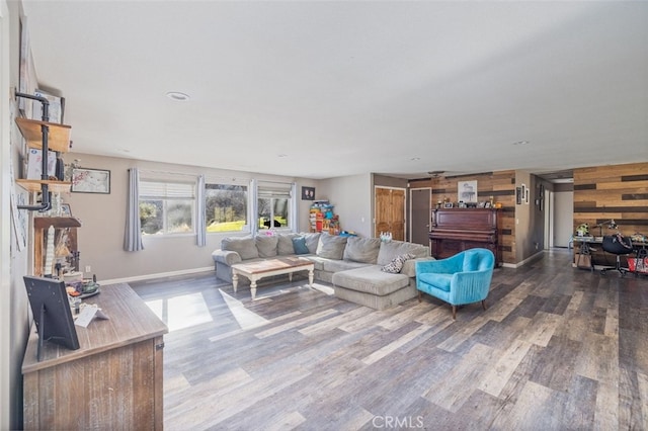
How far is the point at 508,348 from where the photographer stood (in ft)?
9.40

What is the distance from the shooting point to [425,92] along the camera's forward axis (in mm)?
2432

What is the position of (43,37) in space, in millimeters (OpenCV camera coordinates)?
(-1654, -1046, 1682)

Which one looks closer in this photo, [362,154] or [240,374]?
[240,374]

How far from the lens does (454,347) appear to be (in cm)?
289

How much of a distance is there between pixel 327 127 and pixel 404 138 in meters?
1.19

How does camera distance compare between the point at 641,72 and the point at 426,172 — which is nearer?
the point at 641,72

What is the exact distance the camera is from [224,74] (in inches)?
83.0

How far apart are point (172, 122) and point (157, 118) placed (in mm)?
160

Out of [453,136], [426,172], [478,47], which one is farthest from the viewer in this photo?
[426,172]

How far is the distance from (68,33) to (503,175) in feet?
26.3

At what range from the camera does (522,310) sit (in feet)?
13.0

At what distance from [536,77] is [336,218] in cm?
635

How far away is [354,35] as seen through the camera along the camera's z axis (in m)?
1.65

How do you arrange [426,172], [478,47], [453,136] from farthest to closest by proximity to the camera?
[426,172]
[453,136]
[478,47]

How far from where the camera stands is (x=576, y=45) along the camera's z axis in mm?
1737

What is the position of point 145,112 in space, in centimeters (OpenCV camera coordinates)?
(-182, -105, 291)

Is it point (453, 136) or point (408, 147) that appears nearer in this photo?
point (453, 136)

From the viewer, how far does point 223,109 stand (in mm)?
2814

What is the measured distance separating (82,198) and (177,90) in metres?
4.18

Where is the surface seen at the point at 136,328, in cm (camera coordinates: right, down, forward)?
(-103, 62, 157)

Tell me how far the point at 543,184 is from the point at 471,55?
920 centimetres

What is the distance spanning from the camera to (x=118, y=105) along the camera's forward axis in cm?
272
